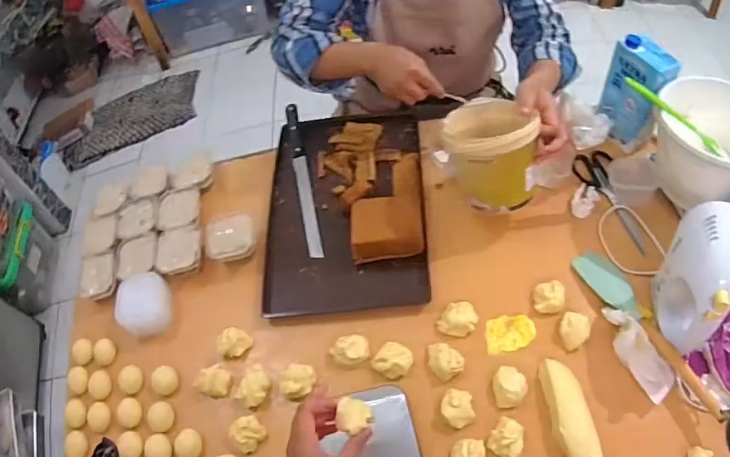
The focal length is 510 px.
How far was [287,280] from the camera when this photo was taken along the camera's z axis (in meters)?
0.740

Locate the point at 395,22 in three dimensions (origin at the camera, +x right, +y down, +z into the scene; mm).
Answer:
(38, -369, 860)

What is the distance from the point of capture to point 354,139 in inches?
33.66

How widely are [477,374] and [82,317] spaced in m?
0.634

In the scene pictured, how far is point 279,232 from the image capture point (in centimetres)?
78.7

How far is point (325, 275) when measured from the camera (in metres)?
0.733

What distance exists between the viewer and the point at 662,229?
27.46 inches

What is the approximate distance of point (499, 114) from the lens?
2.310 feet

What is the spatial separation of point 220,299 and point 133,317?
0.454 feet

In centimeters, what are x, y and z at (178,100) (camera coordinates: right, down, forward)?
(-84.8, -59.8, 216.0)

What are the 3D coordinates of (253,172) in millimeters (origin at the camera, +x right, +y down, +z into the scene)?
(-193, -101, 869)

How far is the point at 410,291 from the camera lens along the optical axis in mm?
704

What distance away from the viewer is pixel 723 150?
644mm

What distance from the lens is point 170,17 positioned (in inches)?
85.82

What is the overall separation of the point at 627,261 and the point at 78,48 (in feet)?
9.252
